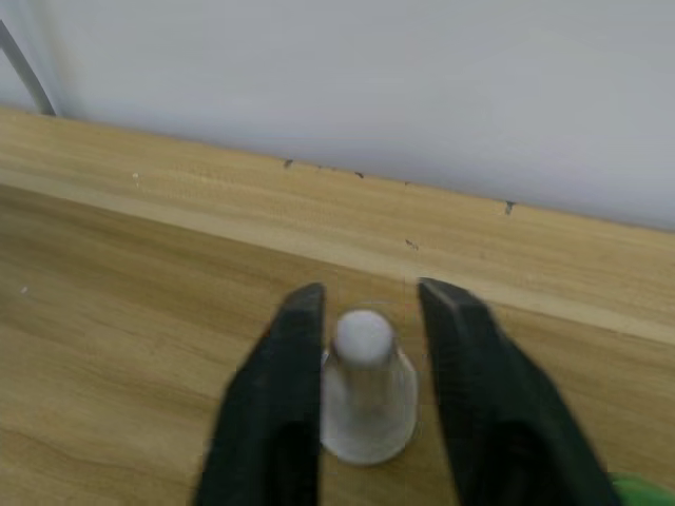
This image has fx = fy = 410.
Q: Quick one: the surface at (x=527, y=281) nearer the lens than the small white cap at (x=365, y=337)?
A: No
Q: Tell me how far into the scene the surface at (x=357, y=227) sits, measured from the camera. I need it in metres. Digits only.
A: 0.160
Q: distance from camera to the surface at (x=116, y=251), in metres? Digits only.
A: 0.153
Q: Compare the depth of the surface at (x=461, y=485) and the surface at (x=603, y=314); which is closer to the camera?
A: surface at (x=461, y=485)
